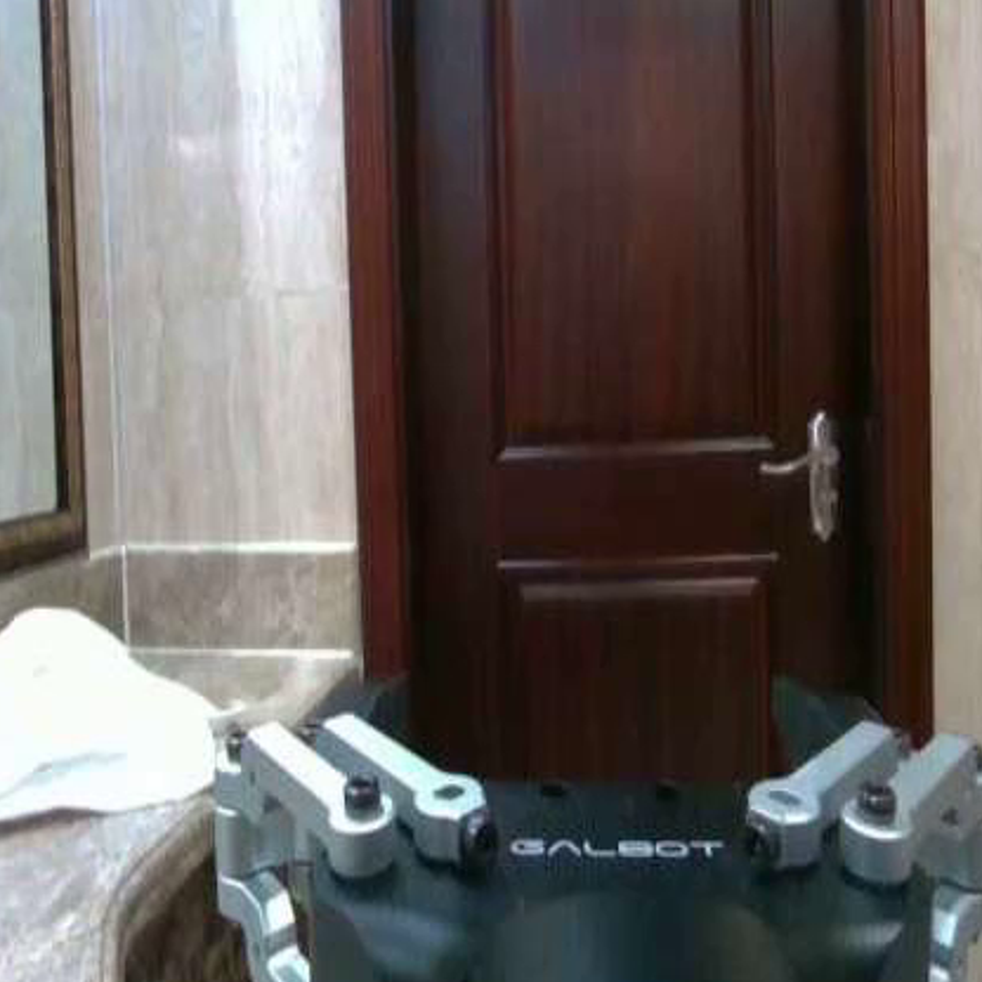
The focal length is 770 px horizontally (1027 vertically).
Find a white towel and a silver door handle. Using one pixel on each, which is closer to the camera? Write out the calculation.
White towel: at (48, 721), depth ≈ 75.7 cm
Silver door handle: at (822, 456), depth ≈ 120.3 cm
Compare the depths: 75.7 < 120.3
Closer: white towel
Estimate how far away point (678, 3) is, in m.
1.216
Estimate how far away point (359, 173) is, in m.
1.141
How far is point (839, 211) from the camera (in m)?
1.199
